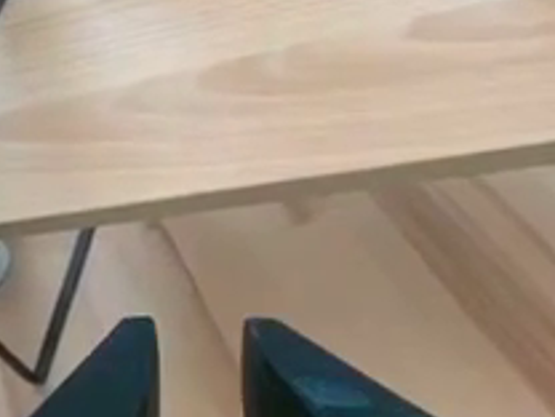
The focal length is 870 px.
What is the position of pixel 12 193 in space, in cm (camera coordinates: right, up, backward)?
(-12.8, 0.7, -40.3)

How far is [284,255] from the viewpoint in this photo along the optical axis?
1.687 ft

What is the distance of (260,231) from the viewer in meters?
0.533

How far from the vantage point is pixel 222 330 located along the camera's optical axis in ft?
1.621

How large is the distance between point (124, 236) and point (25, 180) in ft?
0.572

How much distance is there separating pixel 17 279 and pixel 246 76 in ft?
0.918

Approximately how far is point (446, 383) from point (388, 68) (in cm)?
15.7

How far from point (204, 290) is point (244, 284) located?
2.6 centimetres

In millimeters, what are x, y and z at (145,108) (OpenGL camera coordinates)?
(-63, 47, -404)

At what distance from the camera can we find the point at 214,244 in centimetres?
53.9

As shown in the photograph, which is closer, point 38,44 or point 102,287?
point 38,44

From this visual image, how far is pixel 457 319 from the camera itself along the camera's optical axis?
447 millimetres

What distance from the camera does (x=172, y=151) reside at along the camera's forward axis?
1.240 feet

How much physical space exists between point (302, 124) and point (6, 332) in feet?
0.986

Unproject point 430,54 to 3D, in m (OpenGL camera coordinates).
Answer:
(0.058, 0.060, -0.355)

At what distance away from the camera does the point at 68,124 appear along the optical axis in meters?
0.421

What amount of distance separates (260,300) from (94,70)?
0.524ft

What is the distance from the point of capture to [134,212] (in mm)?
368

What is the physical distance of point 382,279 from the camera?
1.567 feet
